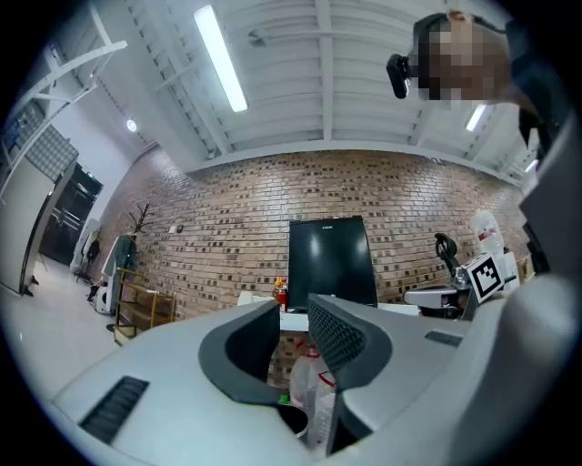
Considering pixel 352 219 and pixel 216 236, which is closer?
pixel 352 219

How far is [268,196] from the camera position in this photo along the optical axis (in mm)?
1401

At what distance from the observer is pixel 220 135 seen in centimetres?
167.9

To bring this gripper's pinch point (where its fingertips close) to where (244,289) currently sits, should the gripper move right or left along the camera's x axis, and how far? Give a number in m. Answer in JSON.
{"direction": "left", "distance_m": 0.400}

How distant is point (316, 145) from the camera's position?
1677 mm

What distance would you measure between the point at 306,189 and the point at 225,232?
3.024 ft

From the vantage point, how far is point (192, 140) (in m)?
1.601

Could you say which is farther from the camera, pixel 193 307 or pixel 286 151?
pixel 286 151

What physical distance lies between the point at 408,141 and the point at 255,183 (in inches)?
101.10

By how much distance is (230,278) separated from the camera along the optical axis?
107.3 centimetres

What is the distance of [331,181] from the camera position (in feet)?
4.534

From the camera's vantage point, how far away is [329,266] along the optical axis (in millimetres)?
641

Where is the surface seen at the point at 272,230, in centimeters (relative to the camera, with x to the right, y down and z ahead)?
(-18.5, -0.7, 122.2)

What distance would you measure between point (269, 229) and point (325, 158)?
1113 mm

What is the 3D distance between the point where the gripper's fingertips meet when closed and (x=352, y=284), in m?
0.584

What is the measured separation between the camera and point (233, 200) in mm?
1441

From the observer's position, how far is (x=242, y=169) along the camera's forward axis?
65.42 inches

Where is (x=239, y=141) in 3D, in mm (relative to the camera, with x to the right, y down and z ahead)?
(-870, -1470, 1930)

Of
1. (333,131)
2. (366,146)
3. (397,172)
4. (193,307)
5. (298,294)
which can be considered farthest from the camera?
(333,131)

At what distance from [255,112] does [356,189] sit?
5.565 feet

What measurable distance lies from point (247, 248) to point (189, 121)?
7.148ft

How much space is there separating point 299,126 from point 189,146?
1.675 m

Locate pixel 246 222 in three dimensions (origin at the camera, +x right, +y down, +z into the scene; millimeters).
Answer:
(-447, -87, 1294)

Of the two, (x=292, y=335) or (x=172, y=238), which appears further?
(x=172, y=238)

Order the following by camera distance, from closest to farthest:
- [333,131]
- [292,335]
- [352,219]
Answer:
[352,219] → [292,335] → [333,131]

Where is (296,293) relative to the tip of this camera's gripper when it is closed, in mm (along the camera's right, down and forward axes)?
(11, 238, 502)

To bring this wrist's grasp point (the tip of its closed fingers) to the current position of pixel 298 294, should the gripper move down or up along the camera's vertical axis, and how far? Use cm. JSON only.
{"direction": "down", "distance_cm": 24.2}
